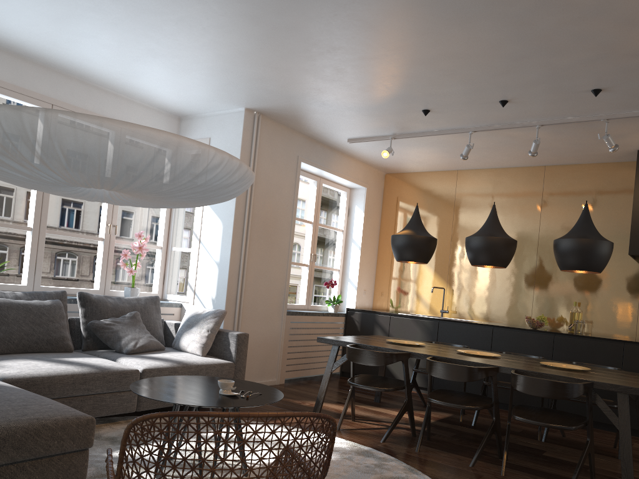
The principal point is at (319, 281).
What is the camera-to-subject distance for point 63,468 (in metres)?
2.46

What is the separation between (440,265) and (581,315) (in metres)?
1.78

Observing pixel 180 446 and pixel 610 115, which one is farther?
pixel 610 115

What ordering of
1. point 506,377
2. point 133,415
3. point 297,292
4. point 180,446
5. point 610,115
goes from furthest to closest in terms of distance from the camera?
point 297,292, point 506,377, point 610,115, point 133,415, point 180,446

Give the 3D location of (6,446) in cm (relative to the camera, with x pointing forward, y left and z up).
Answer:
(224, 127, -67)

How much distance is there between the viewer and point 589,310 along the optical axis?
6088 millimetres

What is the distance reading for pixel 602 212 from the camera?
19.9 feet

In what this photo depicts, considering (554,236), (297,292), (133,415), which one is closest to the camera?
(133,415)

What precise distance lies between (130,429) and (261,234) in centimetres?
426

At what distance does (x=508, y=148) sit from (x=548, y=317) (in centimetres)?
199

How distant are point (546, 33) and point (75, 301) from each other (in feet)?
13.6

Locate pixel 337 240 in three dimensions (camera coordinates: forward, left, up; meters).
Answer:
(29.03, -0.97, 2.13)

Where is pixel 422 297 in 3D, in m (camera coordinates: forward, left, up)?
(7.25, -1.36, -0.22)

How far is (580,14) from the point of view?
313cm

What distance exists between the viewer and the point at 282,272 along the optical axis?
19.8 ft

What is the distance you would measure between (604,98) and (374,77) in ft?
5.94

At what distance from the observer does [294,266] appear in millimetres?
51833

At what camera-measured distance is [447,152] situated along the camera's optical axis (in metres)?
6.30

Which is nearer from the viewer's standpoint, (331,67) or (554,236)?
(331,67)

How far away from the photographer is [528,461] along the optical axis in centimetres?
397

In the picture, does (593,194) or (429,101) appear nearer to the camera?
(429,101)

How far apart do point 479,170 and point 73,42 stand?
4754mm

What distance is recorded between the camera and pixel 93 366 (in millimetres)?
3744
